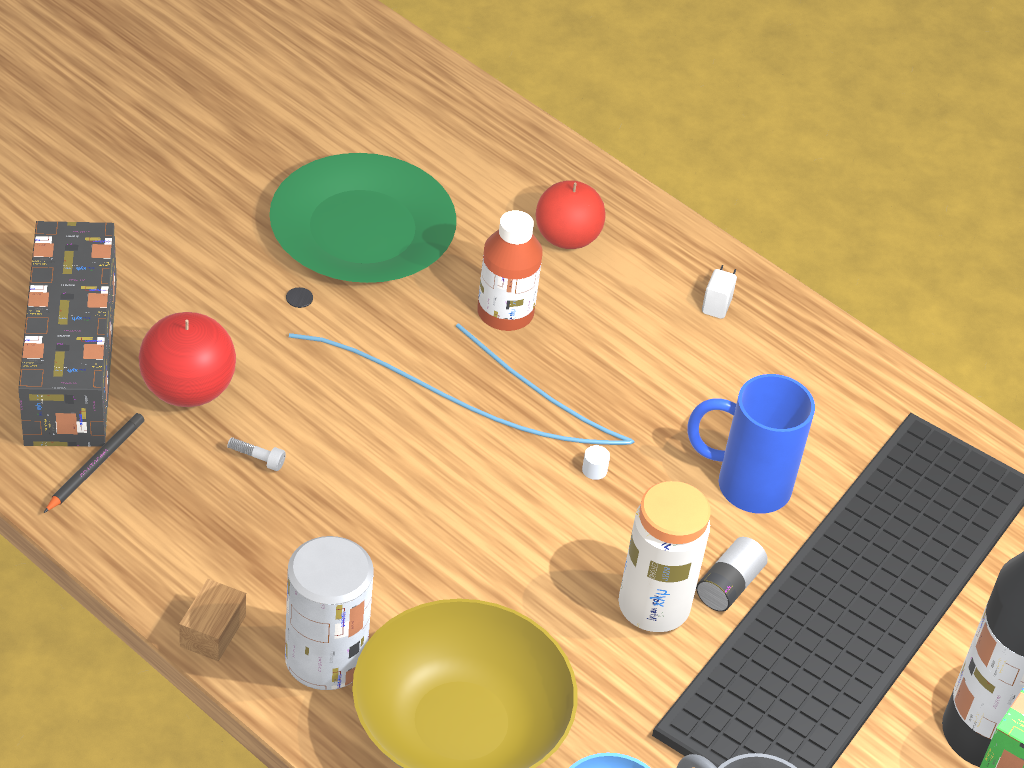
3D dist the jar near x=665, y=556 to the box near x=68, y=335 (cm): 55
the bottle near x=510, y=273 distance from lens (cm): 212
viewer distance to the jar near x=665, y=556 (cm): 188
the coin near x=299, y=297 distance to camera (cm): 218
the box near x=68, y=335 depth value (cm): 202
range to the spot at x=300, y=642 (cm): 185
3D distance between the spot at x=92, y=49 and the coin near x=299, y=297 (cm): 40
